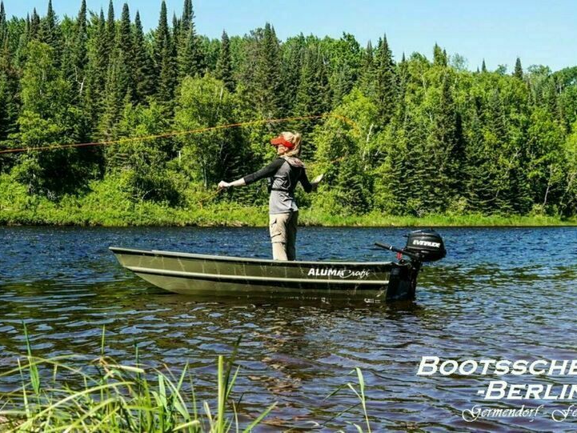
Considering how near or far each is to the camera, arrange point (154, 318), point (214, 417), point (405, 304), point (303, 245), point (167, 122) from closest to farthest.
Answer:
point (214, 417) → point (154, 318) → point (405, 304) → point (303, 245) → point (167, 122)

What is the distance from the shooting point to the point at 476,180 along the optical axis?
72631mm

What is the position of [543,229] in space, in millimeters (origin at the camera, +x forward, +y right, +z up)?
(59408, 21277, -1067)

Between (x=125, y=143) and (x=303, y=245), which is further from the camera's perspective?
(x=125, y=143)

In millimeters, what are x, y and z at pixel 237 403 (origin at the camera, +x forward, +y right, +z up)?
(6245, -452, -1650)

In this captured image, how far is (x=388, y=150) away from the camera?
2949 inches

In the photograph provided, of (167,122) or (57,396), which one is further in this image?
(167,122)

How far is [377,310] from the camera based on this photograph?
41.3 ft

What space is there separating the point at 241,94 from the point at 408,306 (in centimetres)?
6523

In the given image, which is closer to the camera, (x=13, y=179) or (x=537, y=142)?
(x=13, y=179)

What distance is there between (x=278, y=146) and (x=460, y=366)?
5.87m

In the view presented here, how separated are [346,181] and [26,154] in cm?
2971

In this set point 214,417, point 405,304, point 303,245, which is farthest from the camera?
point 303,245

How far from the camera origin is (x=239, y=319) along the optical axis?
11280mm

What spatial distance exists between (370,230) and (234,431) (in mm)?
49210

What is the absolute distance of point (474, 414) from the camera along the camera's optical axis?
6507mm

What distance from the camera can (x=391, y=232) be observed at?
49911 millimetres

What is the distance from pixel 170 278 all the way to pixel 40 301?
246cm

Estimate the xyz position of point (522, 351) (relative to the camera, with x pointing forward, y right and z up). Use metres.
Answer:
(9.10, 3.00, -1.73)

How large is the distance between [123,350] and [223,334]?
5.34 ft

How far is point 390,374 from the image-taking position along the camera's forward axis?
25.6 ft

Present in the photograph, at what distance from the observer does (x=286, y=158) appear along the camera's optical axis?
41.4 ft

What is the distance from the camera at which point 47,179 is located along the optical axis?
65775mm
